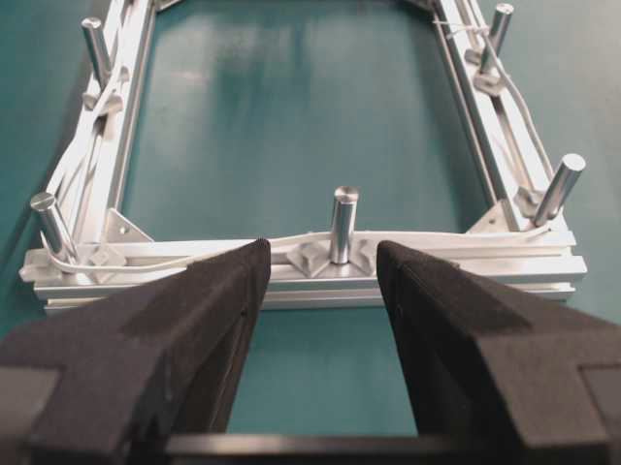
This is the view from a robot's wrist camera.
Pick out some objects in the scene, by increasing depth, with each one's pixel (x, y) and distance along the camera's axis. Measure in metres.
metal cylindrical peg: [345, 198]; 0.305 m
metal cylindrical peg: [56, 234]; 0.316 m
metal cylindrical peg: [571, 166]; 0.317 m
metal cylindrical peg: [91, 27]; 0.389 m
white cable: [74, 154]; 0.396 m
aluminum frame: [508, 164]; 0.404 m
metal cylindrical peg: [496, 37]; 0.431 m
white cable: [483, 31]; 0.493 m

